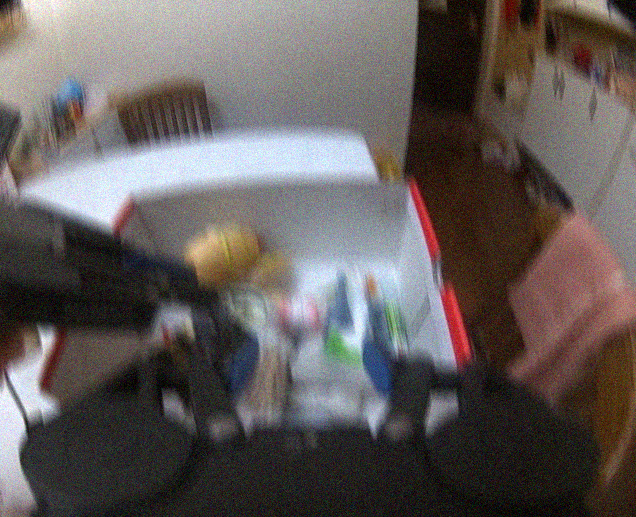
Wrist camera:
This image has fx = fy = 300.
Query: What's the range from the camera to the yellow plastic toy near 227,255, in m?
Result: About 0.238 metres
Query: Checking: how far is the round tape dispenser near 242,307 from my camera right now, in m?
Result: About 0.245 metres
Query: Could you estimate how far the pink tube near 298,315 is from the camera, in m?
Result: About 0.223 metres
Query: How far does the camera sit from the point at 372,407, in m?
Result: About 0.222 metres
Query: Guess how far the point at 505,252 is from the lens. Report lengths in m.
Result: About 1.359 metres
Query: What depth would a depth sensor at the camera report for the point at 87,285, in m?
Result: About 0.096 metres
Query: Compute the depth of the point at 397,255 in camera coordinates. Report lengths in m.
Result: About 0.318 metres
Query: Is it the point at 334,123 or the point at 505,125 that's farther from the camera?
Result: The point at 505,125
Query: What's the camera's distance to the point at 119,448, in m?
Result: About 0.039 metres
